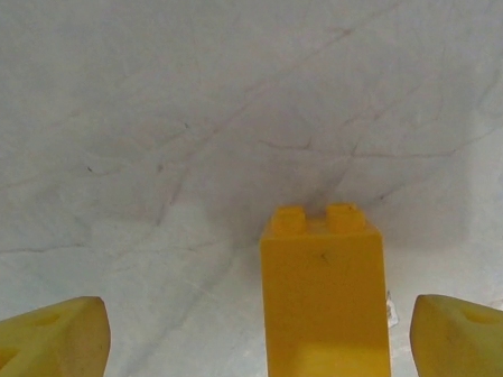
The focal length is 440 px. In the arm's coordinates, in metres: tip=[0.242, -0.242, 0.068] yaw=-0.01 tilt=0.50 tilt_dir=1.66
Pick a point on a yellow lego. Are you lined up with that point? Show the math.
Yellow lego: pixel (322, 264)
Going straight down, the gripper lands at: (262, 293)
Error right in the picture ≈ 0.016 m
Error up in the picture ≈ 0.007 m
Picture right, in the arm's axes = (cos(yaw), sin(yaw)) = (cos(-0.01), sin(-0.01)) = (1.000, -0.010)
Picture up, in the arm's axes = (-sin(yaw), cos(yaw)) = (0.010, 1.000)
Move = error right × picture right + error up × picture up = 0.016 × (1.000, -0.010) + 0.007 × (0.010, 1.000) = (0.016, 0.007) m
New position = tip + move = (0.242, -0.242) + (0.016, 0.007) = (0.258, -0.235) m
Distance to move = √(0.016² + 0.007²) = 0.017 m
Lined up (within 0.02 m)? 0.017 < 0.02, so yes
